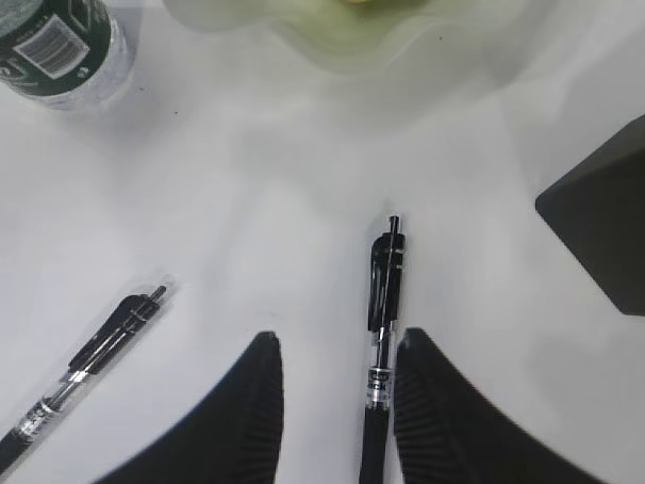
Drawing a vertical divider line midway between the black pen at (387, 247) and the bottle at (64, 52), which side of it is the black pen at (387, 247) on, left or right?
right
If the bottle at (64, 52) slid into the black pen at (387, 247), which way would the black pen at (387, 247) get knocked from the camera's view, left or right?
right
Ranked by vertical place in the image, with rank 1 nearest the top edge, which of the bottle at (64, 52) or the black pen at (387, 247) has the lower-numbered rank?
the bottle
